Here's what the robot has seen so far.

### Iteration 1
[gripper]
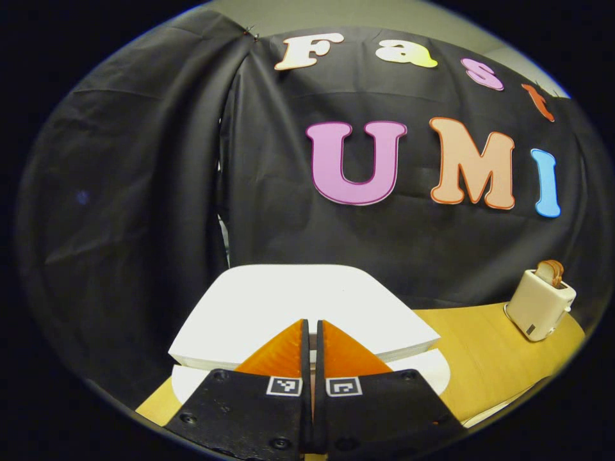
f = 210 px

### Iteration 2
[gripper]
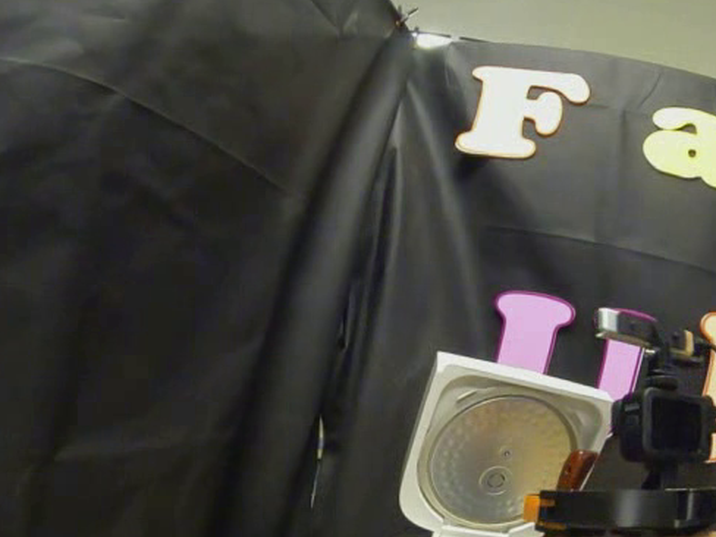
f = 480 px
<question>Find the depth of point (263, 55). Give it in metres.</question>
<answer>0.554</answer>
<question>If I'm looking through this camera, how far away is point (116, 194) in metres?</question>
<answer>0.381</answer>
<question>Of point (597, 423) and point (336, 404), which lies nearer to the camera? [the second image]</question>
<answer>point (597, 423)</answer>
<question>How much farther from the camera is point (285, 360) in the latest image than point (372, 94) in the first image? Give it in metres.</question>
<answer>0.255</answer>
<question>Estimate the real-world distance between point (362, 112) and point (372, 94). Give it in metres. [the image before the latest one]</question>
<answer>0.088</answer>
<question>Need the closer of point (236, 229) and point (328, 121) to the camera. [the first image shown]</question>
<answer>point (328, 121)</answer>
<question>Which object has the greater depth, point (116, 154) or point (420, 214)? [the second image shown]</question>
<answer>point (420, 214)</answer>
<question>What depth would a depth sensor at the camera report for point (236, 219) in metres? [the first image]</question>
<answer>0.634</answer>
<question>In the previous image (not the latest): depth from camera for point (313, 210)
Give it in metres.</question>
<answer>0.613</answer>
